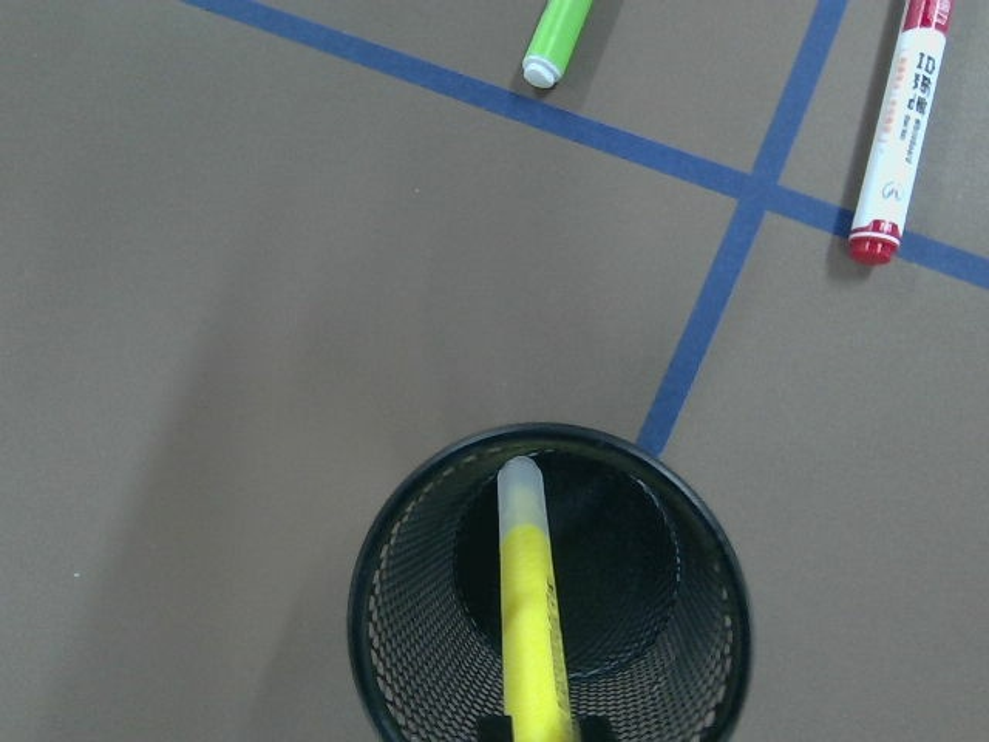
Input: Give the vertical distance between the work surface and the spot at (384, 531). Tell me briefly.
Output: It's 9.4 cm up.
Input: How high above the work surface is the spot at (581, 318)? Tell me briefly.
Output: Its height is 0.0 cm.
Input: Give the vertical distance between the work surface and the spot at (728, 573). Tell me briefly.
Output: Its height is 9.8 cm.
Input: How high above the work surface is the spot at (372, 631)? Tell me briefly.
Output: It's 9.0 cm up.
